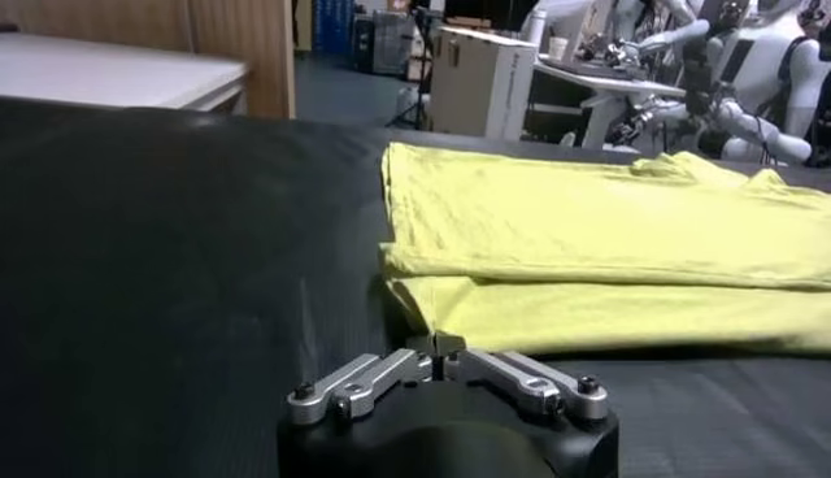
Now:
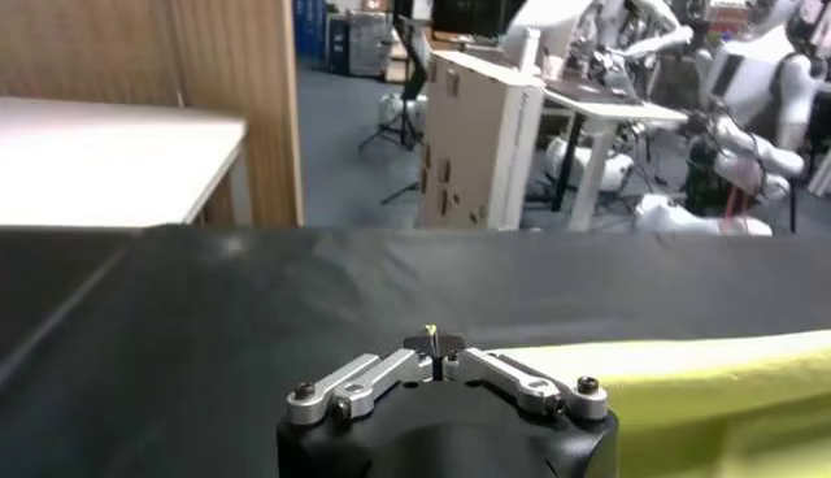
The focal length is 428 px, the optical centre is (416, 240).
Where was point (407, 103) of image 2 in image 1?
[422, 95]
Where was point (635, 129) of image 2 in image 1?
[643, 117]
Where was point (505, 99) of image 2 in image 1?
[497, 59]
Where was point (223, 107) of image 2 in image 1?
[229, 55]
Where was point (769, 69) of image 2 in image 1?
[779, 53]
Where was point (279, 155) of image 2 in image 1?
[277, 99]
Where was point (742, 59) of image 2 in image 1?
[752, 43]
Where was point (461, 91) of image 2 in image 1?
[461, 60]
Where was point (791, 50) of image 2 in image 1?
[801, 34]
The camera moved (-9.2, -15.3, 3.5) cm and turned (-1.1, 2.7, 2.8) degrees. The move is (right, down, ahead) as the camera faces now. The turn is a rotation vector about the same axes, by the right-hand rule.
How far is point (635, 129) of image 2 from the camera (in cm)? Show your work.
Match in image 1: (643, 117)
Lens distortion: small
Without the rotation = (643, 117) rotated by (1.1, -2.7, -2.8) degrees = (613, 101)
Parallax in y = 101 − 129 = -28 px
Pixels from centre = 101 − 240 = -139 px
Depth = (focal length × move down − pixels from centre × move ahead) ÷ parallax = (428 × (-15.3) − (-139) × 3.5) ÷ (-28) = (-6548.4 − (-486.5)) ÷ (-28) = -6061.9 ÷ (-28) = 216.5 cm
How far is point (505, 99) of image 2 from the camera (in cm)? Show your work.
Match in image 1: (497, 59)
Lens distortion: small
Without the rotation = (497, 59) rotated by (1.1, -2.7, -2.8) degrees = (468, 47)
Parallax in y = 47 − 99 = -52 px
Pixels from centre = 47 − 240 = -193 px
Depth = (focal length × move down − pixels from centre × move ahead) ÷ parallax = (428 × (-15.3) − (-193) × 3.5) ÷ (-52) = (-6548.4 − (-675.5)) ÷ (-52) = -5872.9 ÷ (-52) = 112.9 cm
